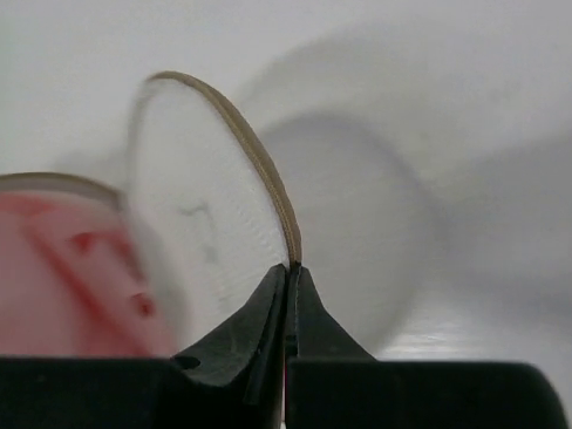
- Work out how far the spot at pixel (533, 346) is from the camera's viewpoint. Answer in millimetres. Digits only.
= 180
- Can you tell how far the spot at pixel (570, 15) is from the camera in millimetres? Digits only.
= 170
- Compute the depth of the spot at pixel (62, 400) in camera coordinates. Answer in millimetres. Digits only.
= 33
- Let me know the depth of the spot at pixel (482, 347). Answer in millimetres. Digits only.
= 191
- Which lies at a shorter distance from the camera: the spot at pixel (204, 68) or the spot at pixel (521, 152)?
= spot at pixel (521, 152)
